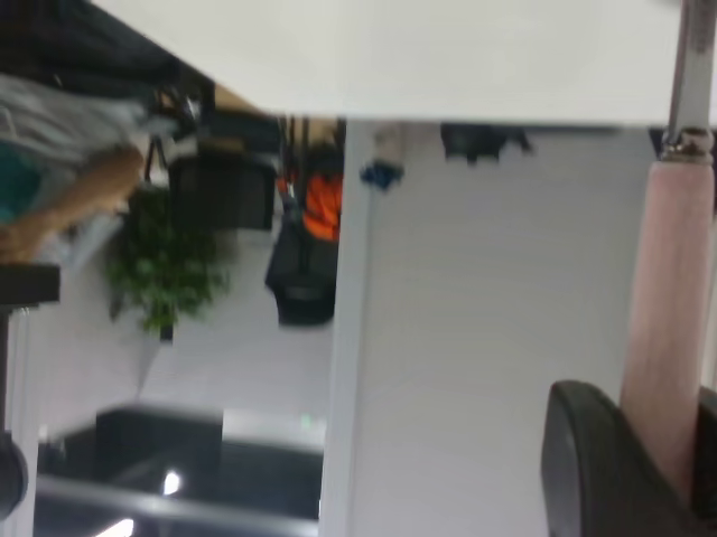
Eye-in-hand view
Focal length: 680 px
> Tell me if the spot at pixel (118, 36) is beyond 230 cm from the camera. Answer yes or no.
no
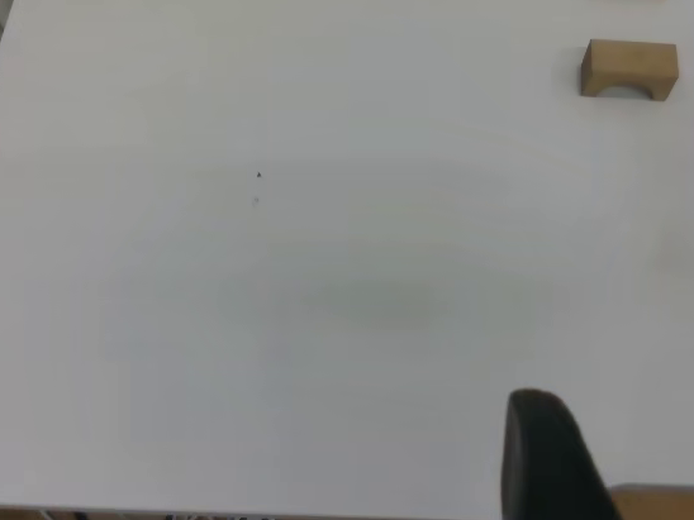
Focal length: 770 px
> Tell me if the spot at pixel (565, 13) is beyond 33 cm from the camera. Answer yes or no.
yes
